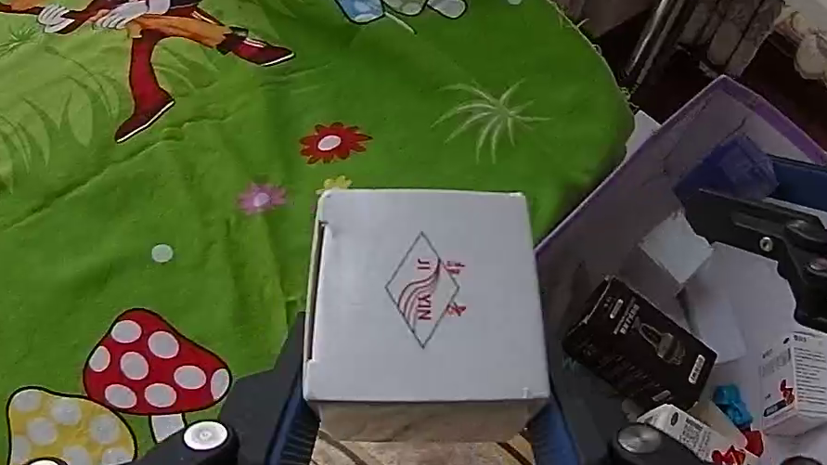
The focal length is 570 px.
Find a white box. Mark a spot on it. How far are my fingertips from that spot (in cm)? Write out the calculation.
Where the fingertips would meet: at (417, 326), depth ≈ 13.1 cm
White box: at (426, 342), depth ≈ 9.1 cm
Ahead = object depth − fingertip depth = 9.1 − 13.1 = -4.0 cm
Right of the fingertips ≈ 0.1 cm
Down from the fingertips ≈ -0.8 cm
Total distance = √(ahead² + right² + down²) = √((-4.0)² + 0.1² + (-0.8)²) = 4.1 cm
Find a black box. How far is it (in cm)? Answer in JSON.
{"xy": [622, 334], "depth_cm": 28.7}
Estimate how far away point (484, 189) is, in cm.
29.3
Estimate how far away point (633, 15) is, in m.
1.374
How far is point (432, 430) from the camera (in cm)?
9.8
